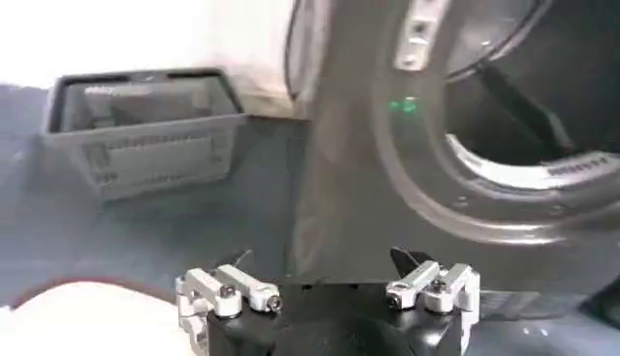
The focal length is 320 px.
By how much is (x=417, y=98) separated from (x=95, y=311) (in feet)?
1.735

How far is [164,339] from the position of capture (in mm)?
466

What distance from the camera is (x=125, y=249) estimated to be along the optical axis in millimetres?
744

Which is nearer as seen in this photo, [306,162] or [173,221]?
[306,162]

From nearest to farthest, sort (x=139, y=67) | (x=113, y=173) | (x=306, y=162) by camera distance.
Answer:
(x=306, y=162), (x=113, y=173), (x=139, y=67)

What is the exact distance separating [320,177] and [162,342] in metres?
0.334

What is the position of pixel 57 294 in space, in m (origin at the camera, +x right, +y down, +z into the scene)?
(-0.347, 0.161, 0.439)

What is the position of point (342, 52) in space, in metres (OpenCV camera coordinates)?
(0.035, -0.128, 0.325)

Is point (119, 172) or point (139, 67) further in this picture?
point (139, 67)

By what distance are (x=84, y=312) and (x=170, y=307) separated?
0.415 ft

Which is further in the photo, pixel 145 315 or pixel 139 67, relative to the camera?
pixel 139 67

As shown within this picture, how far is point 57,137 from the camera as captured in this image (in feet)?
2.130

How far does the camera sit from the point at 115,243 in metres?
0.752

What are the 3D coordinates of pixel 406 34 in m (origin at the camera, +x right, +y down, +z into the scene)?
(0.092, -0.135, 0.298)

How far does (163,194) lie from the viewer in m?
0.873

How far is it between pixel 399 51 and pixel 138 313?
49.4 cm

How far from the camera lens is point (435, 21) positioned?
293 mm

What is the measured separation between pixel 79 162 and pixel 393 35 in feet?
2.336

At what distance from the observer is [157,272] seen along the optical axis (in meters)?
0.708

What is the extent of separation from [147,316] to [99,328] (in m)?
0.075

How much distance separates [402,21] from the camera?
288mm

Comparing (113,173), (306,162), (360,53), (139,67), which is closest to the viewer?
(360,53)

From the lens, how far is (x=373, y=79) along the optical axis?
1.090ft
